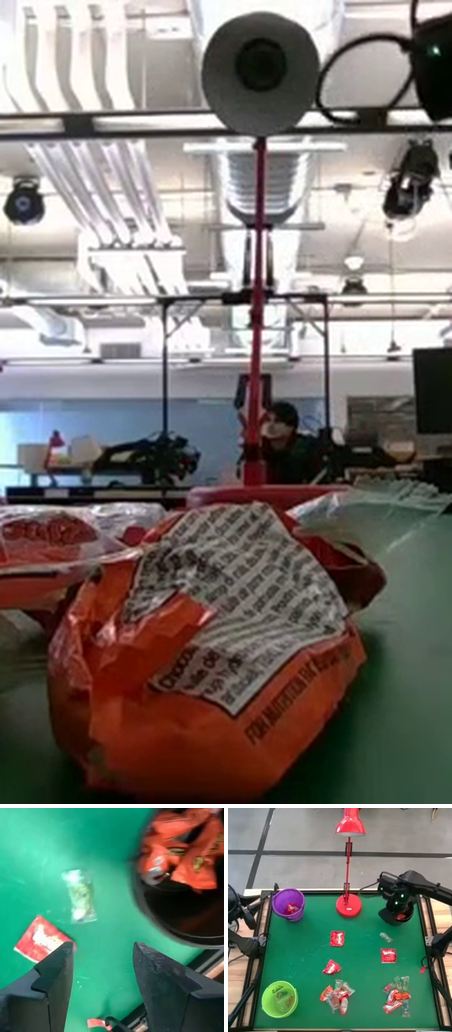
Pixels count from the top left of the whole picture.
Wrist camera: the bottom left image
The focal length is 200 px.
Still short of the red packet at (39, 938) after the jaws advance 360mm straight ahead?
No
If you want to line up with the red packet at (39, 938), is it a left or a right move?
For alignment with the red packet at (39, 938), the direction of travel is left.
